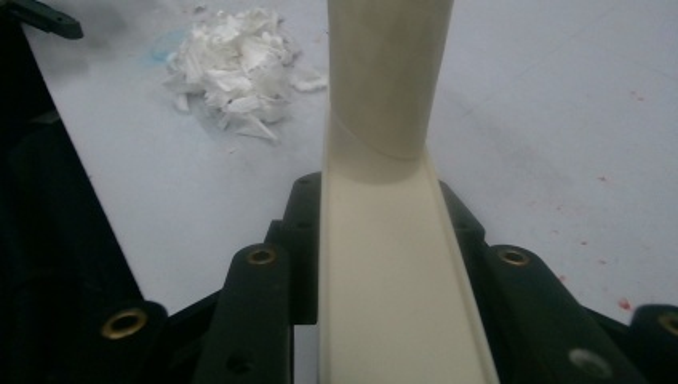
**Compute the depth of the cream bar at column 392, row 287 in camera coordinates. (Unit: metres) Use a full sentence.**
The cream bar at column 392, row 287 sits 0.071 metres from the camera.

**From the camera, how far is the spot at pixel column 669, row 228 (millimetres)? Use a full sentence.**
The spot at pixel column 669, row 228 is at a depth of 177 millimetres.

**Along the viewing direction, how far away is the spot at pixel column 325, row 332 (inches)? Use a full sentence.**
The distance between the lens and the spot at pixel column 325, row 332 is 2.6 inches.

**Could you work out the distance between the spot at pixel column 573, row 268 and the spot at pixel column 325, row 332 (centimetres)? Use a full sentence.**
The distance from the spot at pixel column 573, row 268 to the spot at pixel column 325, row 332 is 15.7 centimetres.

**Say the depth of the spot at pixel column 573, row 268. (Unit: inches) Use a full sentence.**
From the viewpoint of this photo, the spot at pixel column 573, row 268 is 6.7 inches away.

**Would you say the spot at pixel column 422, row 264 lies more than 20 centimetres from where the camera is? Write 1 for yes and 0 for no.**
0

